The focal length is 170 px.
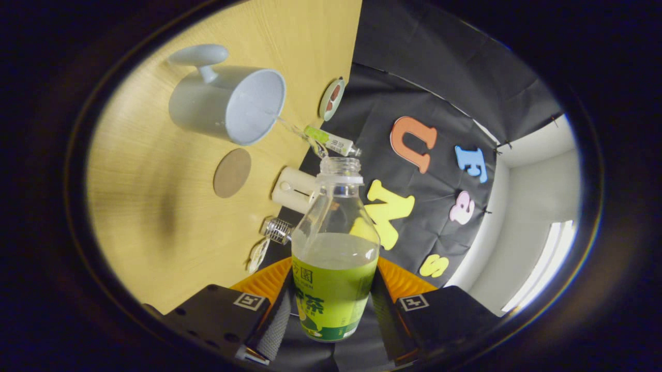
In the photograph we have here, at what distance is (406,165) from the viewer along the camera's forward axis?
0.880m

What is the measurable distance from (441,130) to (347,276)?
46.72 inches

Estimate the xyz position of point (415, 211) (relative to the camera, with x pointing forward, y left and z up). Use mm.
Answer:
(900, -472, -147)

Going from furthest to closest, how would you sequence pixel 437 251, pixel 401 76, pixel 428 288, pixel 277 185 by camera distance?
pixel 437 251, pixel 401 76, pixel 277 185, pixel 428 288

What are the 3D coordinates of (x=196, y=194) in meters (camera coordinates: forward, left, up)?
(0.213, 0.242, -0.010)

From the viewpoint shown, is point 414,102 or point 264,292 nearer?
point 264,292

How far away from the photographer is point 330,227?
97 mm

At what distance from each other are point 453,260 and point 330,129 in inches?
53.59

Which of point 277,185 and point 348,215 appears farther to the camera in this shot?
point 277,185

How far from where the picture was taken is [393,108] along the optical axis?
846mm

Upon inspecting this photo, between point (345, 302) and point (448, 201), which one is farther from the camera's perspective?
point (448, 201)

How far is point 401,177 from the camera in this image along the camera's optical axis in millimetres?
882

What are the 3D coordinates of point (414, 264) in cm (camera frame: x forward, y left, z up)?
(89.5, -51.5, -56.6)

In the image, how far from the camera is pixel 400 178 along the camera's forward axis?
881 millimetres

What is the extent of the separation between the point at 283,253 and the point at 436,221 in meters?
0.946

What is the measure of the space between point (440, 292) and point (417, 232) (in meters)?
0.979

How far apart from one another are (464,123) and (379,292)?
4.618ft

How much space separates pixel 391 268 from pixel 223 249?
46.7 cm

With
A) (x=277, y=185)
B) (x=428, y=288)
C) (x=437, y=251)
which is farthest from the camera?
(x=437, y=251)

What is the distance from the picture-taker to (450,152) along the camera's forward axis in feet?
2.958

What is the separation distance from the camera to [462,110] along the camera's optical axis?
808mm

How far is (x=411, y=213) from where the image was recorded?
0.900 metres

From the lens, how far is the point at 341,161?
102mm
